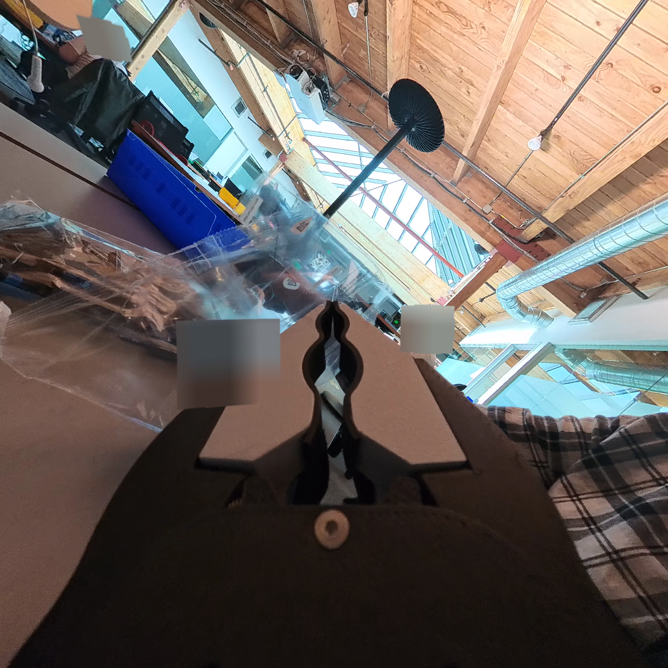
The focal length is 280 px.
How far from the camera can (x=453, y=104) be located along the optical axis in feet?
11.009

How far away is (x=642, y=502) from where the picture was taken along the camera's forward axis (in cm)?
25.7

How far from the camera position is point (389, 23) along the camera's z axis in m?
2.810

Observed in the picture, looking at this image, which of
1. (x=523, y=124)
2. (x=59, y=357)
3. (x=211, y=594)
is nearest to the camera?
(x=211, y=594)

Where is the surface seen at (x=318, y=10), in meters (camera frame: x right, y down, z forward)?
(-0.190, -3.961, 3.433)

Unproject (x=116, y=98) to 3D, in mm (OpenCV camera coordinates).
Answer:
(-2152, -2328, 2776)

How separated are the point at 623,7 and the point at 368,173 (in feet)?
6.685

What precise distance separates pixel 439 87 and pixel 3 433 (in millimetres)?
4588

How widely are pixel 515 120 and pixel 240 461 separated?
4.130 meters

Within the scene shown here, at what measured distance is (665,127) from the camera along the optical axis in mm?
1880

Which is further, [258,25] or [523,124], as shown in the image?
[258,25]

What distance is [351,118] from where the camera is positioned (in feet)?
14.663

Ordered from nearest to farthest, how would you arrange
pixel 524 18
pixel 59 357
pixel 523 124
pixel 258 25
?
pixel 59 357, pixel 524 18, pixel 523 124, pixel 258 25

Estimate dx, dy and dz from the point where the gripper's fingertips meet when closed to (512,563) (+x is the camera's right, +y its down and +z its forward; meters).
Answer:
(0.029, 0.052, -0.107)

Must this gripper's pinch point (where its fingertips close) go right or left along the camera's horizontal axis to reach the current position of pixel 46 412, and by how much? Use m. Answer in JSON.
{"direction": "left", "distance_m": 0.157}

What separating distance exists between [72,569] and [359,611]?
0.476ft

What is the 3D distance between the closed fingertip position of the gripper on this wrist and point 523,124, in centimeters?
399.0

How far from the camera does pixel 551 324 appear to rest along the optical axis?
422.6 centimetres

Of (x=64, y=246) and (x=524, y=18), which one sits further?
(x=524, y=18)

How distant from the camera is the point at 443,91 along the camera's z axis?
131.02 inches

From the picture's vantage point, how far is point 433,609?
4.1 centimetres

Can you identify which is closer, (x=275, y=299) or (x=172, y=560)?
(x=172, y=560)

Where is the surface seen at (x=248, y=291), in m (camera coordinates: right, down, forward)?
(-0.060, -0.030, 0.198)

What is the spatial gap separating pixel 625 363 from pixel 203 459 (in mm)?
5089

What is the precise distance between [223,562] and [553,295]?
15.901 feet

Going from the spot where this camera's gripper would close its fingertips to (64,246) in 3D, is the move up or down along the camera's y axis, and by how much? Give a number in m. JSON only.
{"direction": "up", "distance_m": 0.054}

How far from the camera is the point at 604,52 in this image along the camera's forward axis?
1993mm
